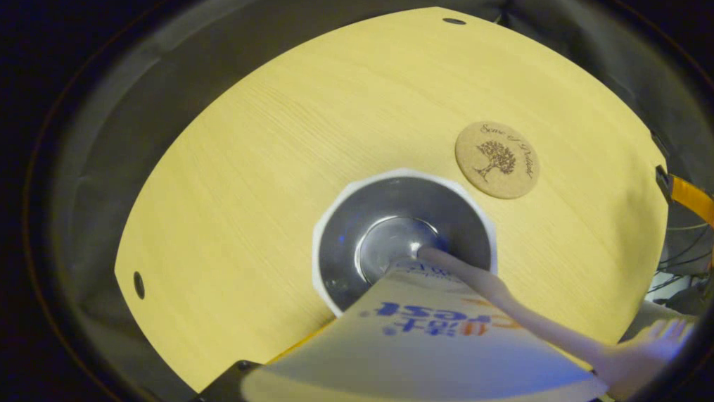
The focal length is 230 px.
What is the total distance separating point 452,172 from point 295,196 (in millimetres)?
175

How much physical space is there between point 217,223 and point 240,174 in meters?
0.080

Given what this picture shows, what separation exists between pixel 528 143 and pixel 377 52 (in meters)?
0.295

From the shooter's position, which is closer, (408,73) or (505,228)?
(505,228)

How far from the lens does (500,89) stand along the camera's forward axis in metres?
0.238

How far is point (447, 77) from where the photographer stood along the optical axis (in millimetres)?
262

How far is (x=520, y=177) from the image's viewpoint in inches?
7.81

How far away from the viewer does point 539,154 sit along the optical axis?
0.199 m

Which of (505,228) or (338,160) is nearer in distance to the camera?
(505,228)

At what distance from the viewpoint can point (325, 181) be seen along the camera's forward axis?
0.244 metres

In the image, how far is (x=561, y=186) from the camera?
18.1 centimetres

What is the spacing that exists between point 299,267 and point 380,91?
0.269 m

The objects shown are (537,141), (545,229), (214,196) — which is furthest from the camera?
(214,196)

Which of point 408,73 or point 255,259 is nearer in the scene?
point 255,259

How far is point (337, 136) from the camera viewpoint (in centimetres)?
25.9

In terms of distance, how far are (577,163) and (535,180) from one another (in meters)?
0.096

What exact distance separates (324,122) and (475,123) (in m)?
0.187

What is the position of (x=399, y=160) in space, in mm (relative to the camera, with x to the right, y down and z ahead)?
(45, -50, 236)

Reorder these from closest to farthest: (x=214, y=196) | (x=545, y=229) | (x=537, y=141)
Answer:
(x=545, y=229)
(x=537, y=141)
(x=214, y=196)

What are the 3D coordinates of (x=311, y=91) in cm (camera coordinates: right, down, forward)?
(-7.3, -18.6, 29.7)

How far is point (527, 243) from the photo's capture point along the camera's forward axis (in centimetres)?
17.9

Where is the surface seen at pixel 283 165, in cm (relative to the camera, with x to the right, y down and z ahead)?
(-9.1, -5.1, 26.3)

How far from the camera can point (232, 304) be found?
22.5cm
